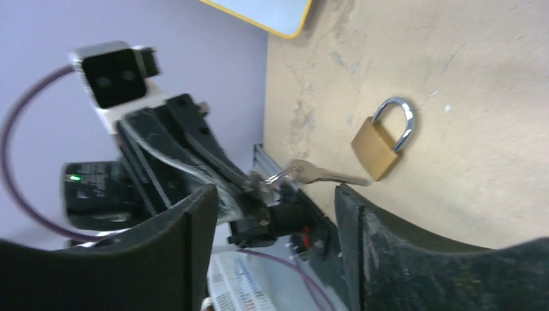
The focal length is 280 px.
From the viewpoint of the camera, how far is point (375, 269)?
0.287 ft

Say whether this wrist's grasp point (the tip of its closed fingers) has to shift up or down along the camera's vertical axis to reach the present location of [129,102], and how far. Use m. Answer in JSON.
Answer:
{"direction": "up", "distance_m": 0.063}

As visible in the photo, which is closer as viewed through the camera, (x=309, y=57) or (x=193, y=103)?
(x=193, y=103)

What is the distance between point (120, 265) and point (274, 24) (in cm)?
48.0

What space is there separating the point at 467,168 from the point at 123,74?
1.005 ft

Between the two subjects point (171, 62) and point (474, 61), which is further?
point (171, 62)

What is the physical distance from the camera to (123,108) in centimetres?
22.3

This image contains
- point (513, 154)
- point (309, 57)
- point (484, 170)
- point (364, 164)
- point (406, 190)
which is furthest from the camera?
point (309, 57)

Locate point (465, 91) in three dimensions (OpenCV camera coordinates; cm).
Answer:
(16.7, -6.2, 25.1)

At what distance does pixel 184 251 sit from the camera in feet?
0.31

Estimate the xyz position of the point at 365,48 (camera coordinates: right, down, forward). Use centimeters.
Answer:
(11.0, -14.4, 36.1)

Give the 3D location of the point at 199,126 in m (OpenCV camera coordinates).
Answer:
(-0.060, -0.025, 0.209)

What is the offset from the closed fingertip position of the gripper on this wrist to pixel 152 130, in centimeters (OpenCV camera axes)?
(-8.9, -3.6, 4.9)

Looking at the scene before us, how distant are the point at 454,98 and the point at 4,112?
758 mm

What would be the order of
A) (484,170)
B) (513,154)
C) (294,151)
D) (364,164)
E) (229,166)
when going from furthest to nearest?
(294,151)
(364,164)
(484,170)
(513,154)
(229,166)

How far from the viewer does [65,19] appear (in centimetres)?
52.5

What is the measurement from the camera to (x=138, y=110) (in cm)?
20.5

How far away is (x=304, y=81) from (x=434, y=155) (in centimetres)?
28.9

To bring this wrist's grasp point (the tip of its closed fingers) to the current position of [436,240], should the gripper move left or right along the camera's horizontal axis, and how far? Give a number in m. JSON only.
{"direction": "right", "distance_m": 0.044}

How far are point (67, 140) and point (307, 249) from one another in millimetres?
564

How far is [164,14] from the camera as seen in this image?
58.1 cm

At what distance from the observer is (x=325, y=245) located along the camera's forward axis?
1.601ft

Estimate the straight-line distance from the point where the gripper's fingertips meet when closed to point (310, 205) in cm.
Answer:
39.2

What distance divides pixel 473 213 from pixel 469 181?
0.099ft

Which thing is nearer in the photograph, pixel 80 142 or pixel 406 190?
pixel 406 190

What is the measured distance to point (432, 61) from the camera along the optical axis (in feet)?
0.91

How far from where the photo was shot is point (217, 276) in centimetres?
103.4
